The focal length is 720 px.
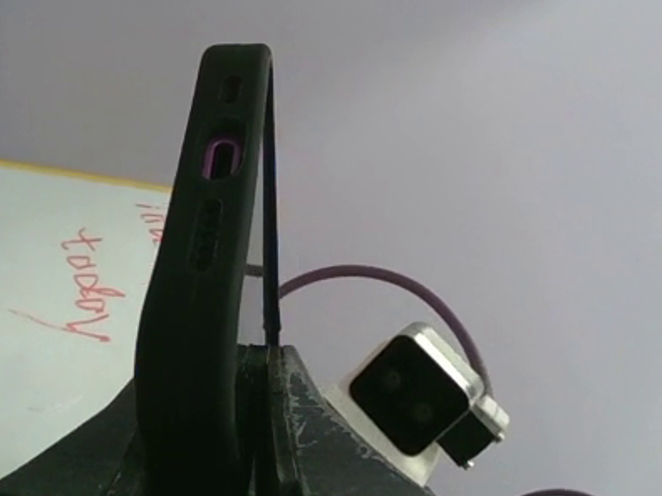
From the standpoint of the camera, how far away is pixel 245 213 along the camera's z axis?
94 millimetres

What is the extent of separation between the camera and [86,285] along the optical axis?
65.8 cm

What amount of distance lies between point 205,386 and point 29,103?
874mm

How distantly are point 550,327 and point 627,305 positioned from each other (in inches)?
3.89

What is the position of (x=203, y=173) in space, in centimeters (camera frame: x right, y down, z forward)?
(-1.8, -1.0, 9.8)

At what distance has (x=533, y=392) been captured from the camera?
86.8 centimetres

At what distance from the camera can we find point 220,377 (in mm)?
85

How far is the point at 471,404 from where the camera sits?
301 mm

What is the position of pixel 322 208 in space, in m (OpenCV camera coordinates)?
(-0.012, -0.048, 0.874)

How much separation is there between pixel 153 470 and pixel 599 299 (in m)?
0.88

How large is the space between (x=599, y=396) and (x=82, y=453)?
87.4cm

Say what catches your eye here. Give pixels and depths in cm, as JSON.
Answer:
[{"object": "case", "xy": [203, 263], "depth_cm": 9.1}]

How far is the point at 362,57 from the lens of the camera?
0.91 metres

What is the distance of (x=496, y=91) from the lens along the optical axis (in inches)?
36.22

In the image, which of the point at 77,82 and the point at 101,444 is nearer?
the point at 101,444

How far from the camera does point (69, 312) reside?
634 mm

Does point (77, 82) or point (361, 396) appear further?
point (77, 82)

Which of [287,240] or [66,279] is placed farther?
[287,240]
